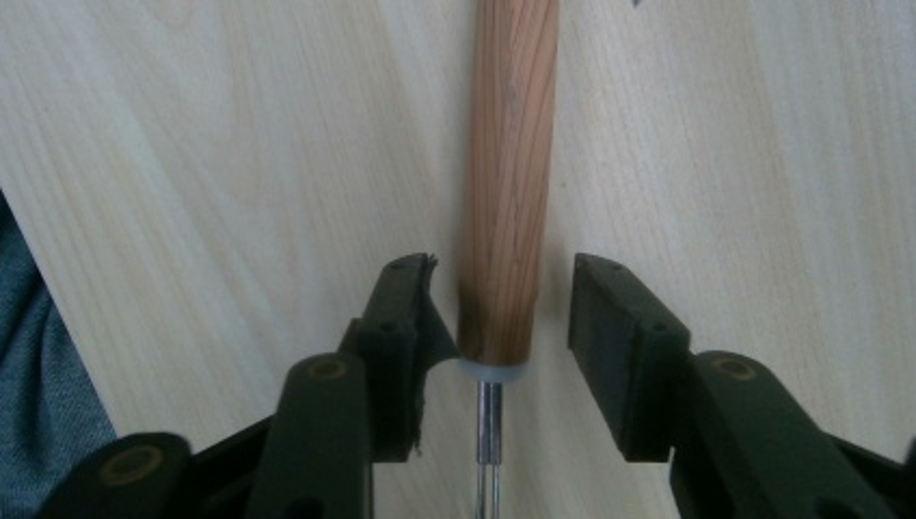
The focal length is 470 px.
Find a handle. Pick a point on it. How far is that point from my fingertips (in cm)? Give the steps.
Where the fingertips would meet: at (494, 286), depth ≈ 11.2 cm
Handle: at (517, 22), depth ≈ 10.4 cm
Forward = object depth - fingertip depth = 10.4 - 11.2 = -0.8 cm
Right of the fingertips ≈ 0.5 cm
Down from the fingertips ≈ -5.9 cm
Distance = sqrt(forward^2 + right^2 + down^2) = sqrt((-0.8)^2 + 0.5^2 + (-5.9)^2) = 6.0 cm
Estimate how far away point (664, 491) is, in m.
0.137
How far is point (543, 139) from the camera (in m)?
0.110
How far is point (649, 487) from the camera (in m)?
0.137
